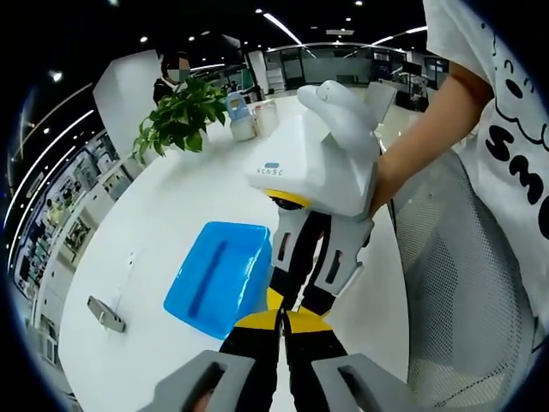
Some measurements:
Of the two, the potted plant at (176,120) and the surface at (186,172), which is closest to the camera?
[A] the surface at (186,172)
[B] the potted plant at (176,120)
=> [B]
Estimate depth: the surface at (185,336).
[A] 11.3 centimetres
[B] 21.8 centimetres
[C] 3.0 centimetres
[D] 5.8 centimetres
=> [B]
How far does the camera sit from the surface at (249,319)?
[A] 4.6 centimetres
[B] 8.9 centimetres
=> [B]
